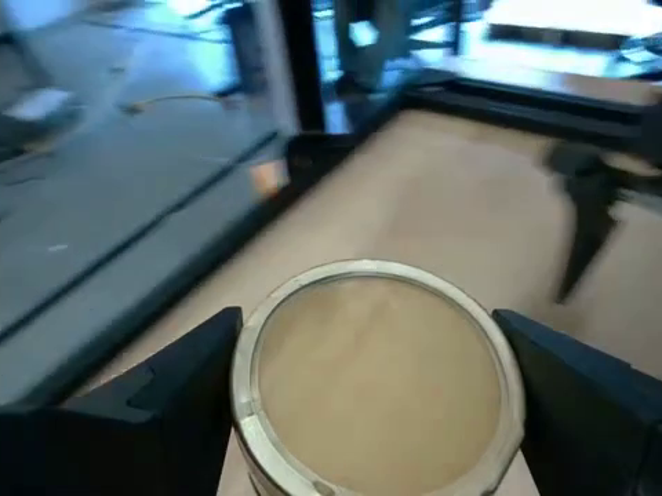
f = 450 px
> At what distance from the camera does the surface at 79,203 appear?
Maybe 2.21 m.
> At what distance from the camera does the surface at 215,83 appear?
Maybe 3.10 m.
> At what distance from the camera does the surface at 64,269 appear?
Maybe 1.85 m.
> At what distance from the camera does the surface at 219,116 appear?
Maybe 2.72 m.
> At what distance from the camera does the surface at 246,400 appear?
Maybe 0.08 m.
> At what distance from the camera does the surface at 573,288 appear?
Maybe 0.30 m.
